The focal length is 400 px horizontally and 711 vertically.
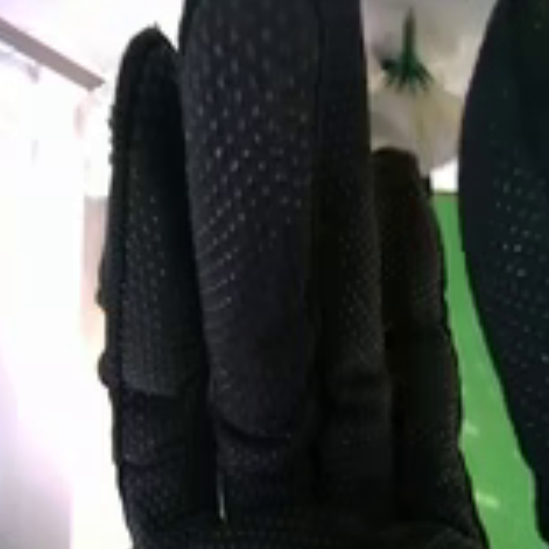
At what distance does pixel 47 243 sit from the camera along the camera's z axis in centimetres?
282.4

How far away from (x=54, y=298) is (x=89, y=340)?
28.1 centimetres

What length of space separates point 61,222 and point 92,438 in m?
0.88

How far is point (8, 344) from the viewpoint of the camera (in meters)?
2.93

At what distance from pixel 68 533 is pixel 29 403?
0.58 meters

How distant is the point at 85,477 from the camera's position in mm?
2866

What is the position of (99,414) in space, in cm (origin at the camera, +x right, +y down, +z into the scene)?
(-126.3, 57.4, 292.9)

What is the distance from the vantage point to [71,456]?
9.128 feet

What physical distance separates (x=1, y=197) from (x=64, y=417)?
1.00 metres

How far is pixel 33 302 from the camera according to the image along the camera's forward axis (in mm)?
2862

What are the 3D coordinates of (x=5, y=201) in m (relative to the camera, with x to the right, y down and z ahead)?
(-1.894, -0.288, 2.922)

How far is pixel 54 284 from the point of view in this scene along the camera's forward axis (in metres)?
2.81

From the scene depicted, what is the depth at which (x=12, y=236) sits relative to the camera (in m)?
2.91

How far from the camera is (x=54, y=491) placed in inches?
111.13

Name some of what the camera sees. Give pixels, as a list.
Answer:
- green tuft (407, 64)
